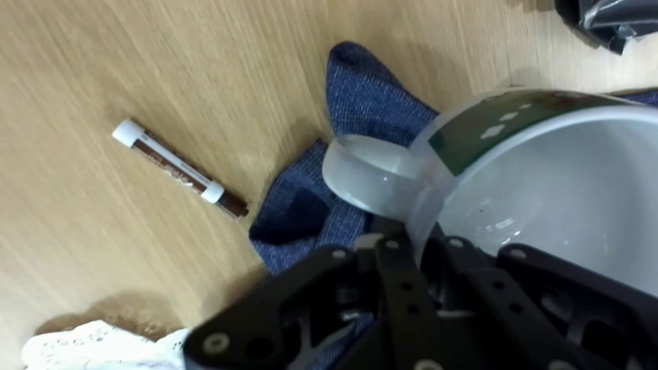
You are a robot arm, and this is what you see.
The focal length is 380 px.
Please estimate how far point (74, 108) lies from the cup at (373, 171). [inches] Leave out the unit.
Answer: 10.1
Say how far point (313, 87) is from point (226, 146). [inches] Leave out the unit.
Answer: 3.3
Let me know the depth of the cup at (373, 171). [inches] Leave out the unit.
Answer: 5.5
Point (2, 29) is how far from the camera in inches? Leave out the unit.
Answer: 10.0
How far from the camera would you say point (313, 87) is in inches? Leave out the unit.
Answer: 11.1
Please report the distance between the lens and point (632, 157). [inches] Leave out the unit.
Answer: 6.3
